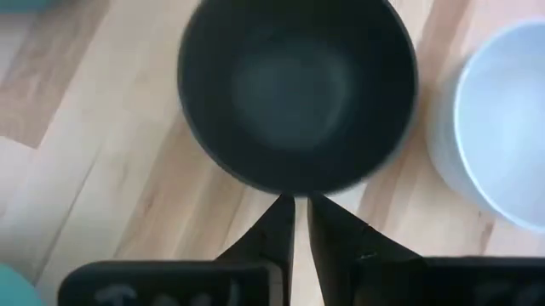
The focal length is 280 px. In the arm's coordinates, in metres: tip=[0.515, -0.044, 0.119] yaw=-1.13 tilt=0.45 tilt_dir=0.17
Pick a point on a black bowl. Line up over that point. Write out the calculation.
Black bowl: at (298, 81)
Spot straight below the gripper: (266, 187)
Gap right in the picture ≈ 0.024 m
Gap up in the picture ≈ 0.087 m
Picture right, in the arm's axes = (cos(yaw), sin(yaw)) = (cos(-1.13), sin(-1.13)) = (0.427, -0.904)
Picture up, in the arm's axes = (-sin(yaw), cos(yaw)) = (0.904, 0.427)
Move = gap right · picture right + gap up · picture up = 0.024 · (0.427, -0.904) + 0.087 · (0.904, 0.427) = (0.089, 0.015) m
New position = tip + move = (0.515, -0.044) + (0.089, 0.015) = (0.604, -0.029) m
Length of the move = √(0.089² + 0.015²) = 0.090 m
Lined up before the move (within 0.02 m)? 0.090 ≥ 0.02, so no
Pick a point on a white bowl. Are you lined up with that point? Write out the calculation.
White bowl: at (487, 114)
Spot straight below the gripper: (266, 187)
Gap right in the picture ≈ 0.205 m
Gap up in the picture ≈ 0.068 m
Picture right, in the arm's axes = (cos(yaw), sin(yaw)) = (cos(-1.13), sin(-1.13)) = (0.427, -0.904)
Picture up, in the arm's axes = (-sin(yaw), cos(yaw)) = (0.904, 0.427)
Move = gap right · picture right + gap up · picture up = 0.205 · (0.427, -0.904) + 0.068 · (0.904, 0.427) = (0.149, -0.156) m
New position = tip + move = (0.515, -0.044) + (0.149, -0.156) = (0.664, -0.200) m
Length of the move = √(0.149² + (-0.156)²) = 0.216 m
Lined up (within 0.02 m)? 0.216 ≥ 0.02, so no
